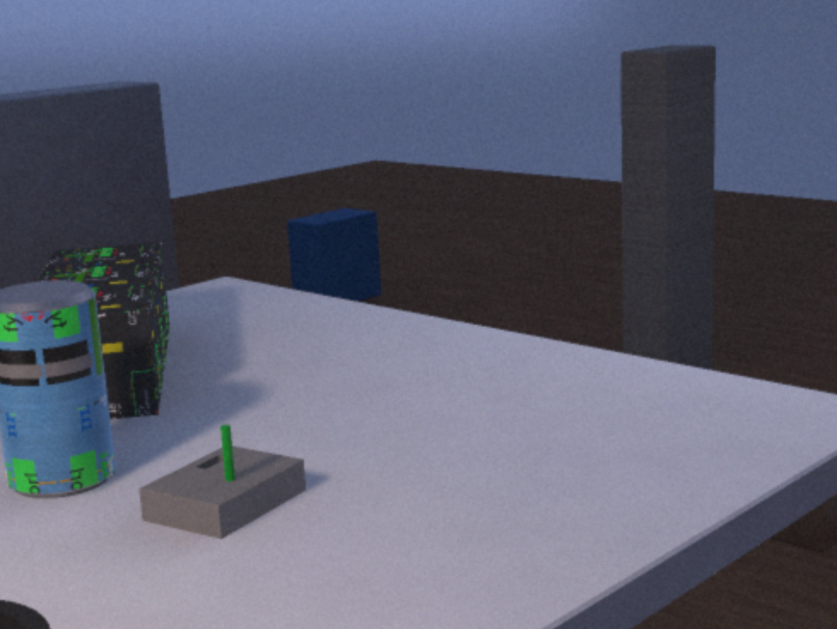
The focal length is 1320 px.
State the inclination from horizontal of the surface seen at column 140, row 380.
90 degrees.

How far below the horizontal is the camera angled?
15 degrees.

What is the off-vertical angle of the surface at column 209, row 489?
90 degrees.

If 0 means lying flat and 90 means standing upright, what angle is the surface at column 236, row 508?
89 degrees.

